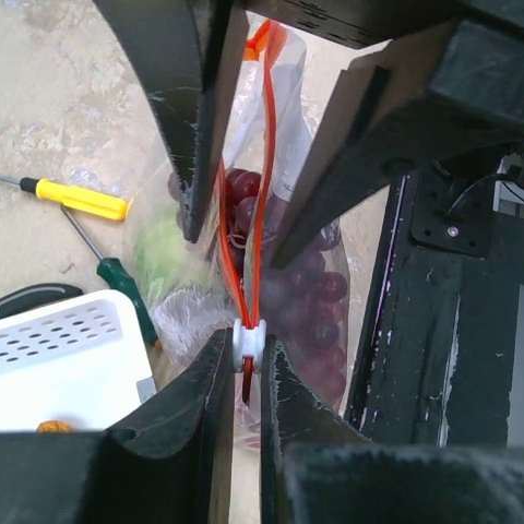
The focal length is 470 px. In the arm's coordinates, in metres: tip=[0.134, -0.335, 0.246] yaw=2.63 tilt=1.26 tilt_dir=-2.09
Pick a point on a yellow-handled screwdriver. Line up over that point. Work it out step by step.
Yellow-handled screwdriver: pixel (80, 199)
Where the gripper would land: (259, 421)
Error right in the image ≈ -0.158 m
Error up in the image ≈ 0.182 m
Image right, in the arm's axes = (cos(yaw), sin(yaw)) = (cos(2.63), sin(2.63)) = (-0.872, 0.490)
Image up, in the arm's axes = (-sin(yaw), cos(yaw)) = (-0.490, -0.872)
Move = error right × image right + error up × image up = -0.158 × (-0.872, 0.490) + 0.182 × (-0.490, -0.872) = (0.049, -0.236) m
New position = tip + move = (0.134, -0.335) + (0.049, -0.236) = (0.183, -0.571) m
Length of the move = √(0.049² + (-0.236)²) = 0.241 m
Lined up before moving (within 0.02 m)? 0.241 ≥ 0.02, so no
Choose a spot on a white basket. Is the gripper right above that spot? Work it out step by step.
White basket: pixel (51, 365)
Where the gripper would land: (259, 421)
Error right in the image ≈ -0.161 m
Error up in the image ≈ 0.040 m
Image right, in the arm's axes = (cos(yaw), sin(yaw)) = (cos(2.63), sin(2.63)) = (-0.872, 0.490)
Image up, in the arm's axes = (-sin(yaw), cos(yaw)) = (-0.490, -0.872)
Move = error right × image right + error up × image up = -0.161 × (-0.872, 0.490) + 0.040 × (-0.490, -0.872) = (0.121, -0.114) m
New position = tip + move = (0.134, -0.335) + (0.121, -0.114) = (0.255, -0.449) m
Length of the move = √(0.121² + (-0.114)²) = 0.166 m
Lined up (within 0.02 m)? 0.166 ≥ 0.02, so no
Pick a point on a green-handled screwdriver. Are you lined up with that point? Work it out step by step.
Green-handled screwdriver: pixel (112, 272)
Where the gripper would land: (259, 421)
Error right in the image ≈ -0.121 m
Error up in the image ≈ 0.115 m
Image right, in the arm's axes = (cos(yaw), sin(yaw)) = (cos(2.63), sin(2.63)) = (-0.872, 0.490)
Image up, in the arm's axes = (-sin(yaw), cos(yaw)) = (-0.490, -0.872)
Move = error right × image right + error up × image up = -0.121 × (-0.872, 0.490) + 0.115 × (-0.490, -0.872) = (0.049, -0.160) m
New position = tip + move = (0.134, -0.335) + (0.049, -0.160) = (0.183, -0.495) m
Length of the move = √(0.049² + (-0.160)²) = 0.167 m
Lined up (within 0.02 m)? 0.167 ≥ 0.02, so no
